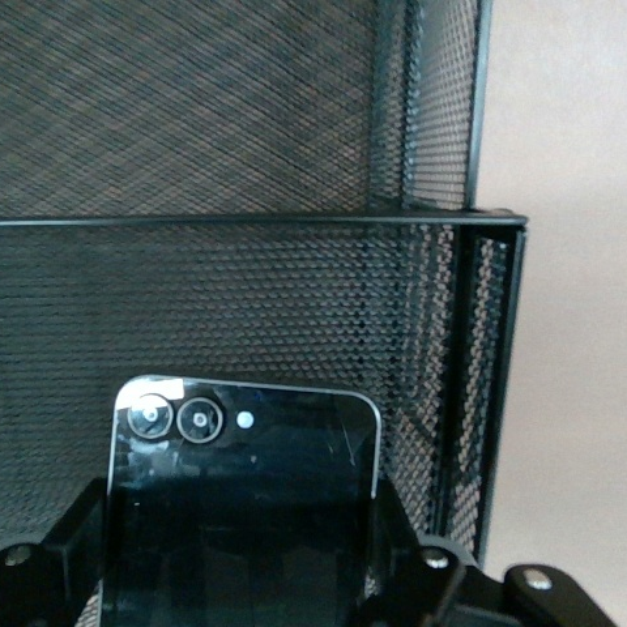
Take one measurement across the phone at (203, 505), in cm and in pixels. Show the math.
Physical size ~ 7.0 cm
Edge pixels: (108, 499), (369, 516)
Size in pixels = sqrt((369 - 108)**2 + (516 - 499)**2) = 262 px
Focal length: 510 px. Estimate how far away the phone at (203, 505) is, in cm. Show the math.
Distance from the camera = focal length * physical size / size in pixels = 510 * 7.0 / 262 = 13.6 cm
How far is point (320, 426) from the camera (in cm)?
13.5
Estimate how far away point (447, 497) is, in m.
0.17
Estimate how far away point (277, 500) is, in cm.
13.5
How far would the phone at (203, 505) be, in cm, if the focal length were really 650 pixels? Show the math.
Distance from the camera = focal length * physical size / size in pixels = 650 * 7.0 / 262 = 17.4 cm
